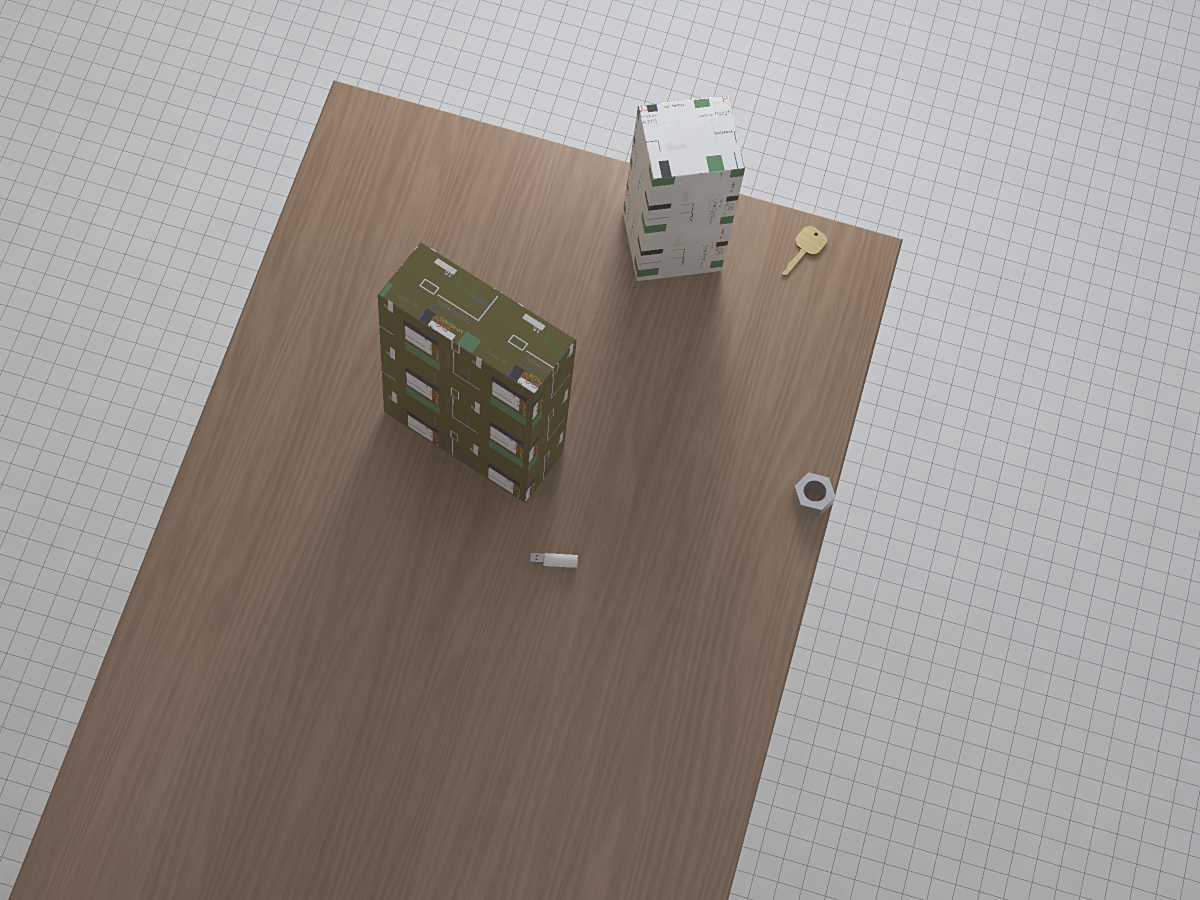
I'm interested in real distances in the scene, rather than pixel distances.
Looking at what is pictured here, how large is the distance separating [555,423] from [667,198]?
220 millimetres

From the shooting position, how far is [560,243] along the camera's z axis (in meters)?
2.140

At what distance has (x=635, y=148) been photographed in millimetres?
2034

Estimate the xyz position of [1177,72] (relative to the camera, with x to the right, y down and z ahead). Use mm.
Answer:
(771, -504, 3090)

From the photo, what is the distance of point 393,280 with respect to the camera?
1860 mm

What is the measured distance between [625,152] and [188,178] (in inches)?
21.99

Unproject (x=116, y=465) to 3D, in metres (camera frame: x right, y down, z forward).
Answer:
(-0.578, 0.019, 2.766)

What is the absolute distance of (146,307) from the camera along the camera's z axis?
2.854 meters

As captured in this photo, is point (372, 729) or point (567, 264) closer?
point (372, 729)

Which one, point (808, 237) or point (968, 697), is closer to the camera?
point (808, 237)

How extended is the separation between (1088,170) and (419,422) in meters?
1.316

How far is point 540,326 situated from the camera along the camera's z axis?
1.852 m

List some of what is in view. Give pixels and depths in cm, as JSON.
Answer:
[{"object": "key", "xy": [807, 245], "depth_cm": 215.2}]

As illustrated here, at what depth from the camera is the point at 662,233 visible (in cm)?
205.2

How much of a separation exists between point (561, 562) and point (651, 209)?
1.037 ft

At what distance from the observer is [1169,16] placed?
3.126 meters

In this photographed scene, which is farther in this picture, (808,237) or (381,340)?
(808,237)

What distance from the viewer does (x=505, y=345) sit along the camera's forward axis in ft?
6.046
